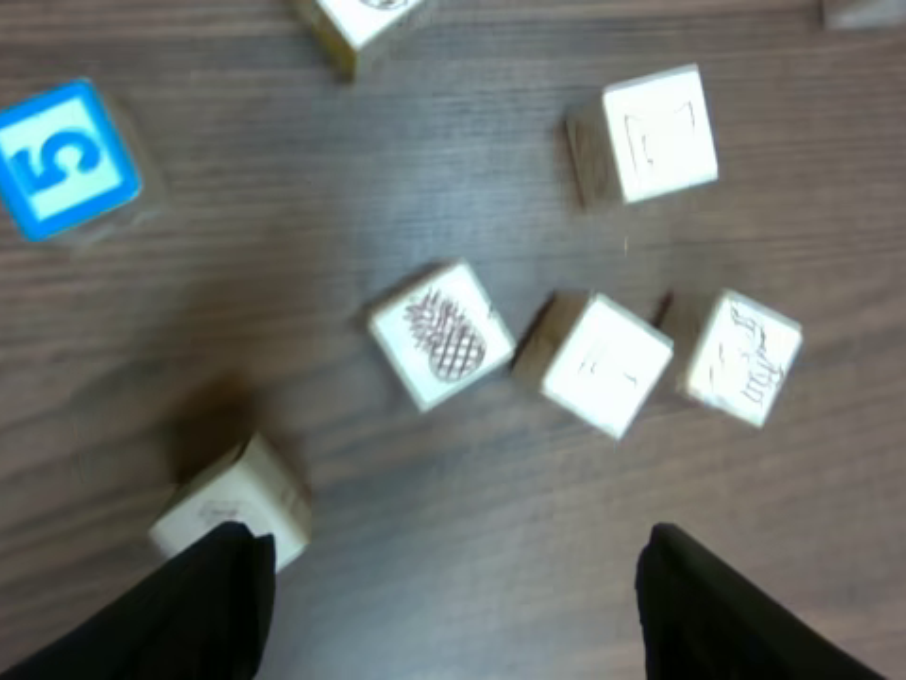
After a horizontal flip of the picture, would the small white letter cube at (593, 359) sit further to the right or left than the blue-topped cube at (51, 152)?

Left.

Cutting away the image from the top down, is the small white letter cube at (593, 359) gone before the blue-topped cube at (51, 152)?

No.

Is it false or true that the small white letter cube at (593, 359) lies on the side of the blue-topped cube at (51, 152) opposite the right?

False.

